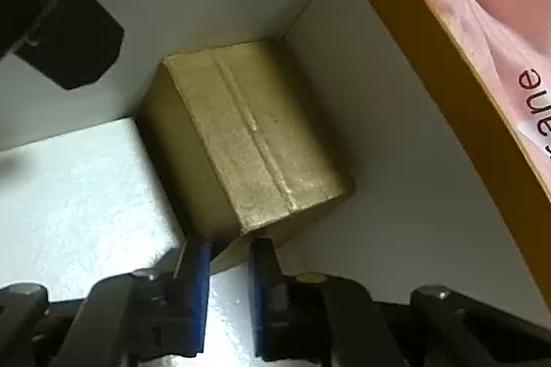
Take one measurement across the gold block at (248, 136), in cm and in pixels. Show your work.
Physical size ≈ 5.6 cm
Opposite edges: (159, 178), (316, 106)
Size in pixels = sqrt((316 - 159)^2 + (178 - 106)^2) = 173 px
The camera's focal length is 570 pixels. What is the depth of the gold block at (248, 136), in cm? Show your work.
Depth = focal length * physical size / size in pixels = 570 * 5.6 / 173 = 18.5 cm
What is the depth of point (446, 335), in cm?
7.4
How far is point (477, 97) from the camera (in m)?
0.13
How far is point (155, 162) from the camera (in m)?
0.19
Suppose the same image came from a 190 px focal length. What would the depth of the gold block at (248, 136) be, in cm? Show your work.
Depth = focal length * physical size / size in pixels = 190 * 5.6 / 173 = 6.2 cm
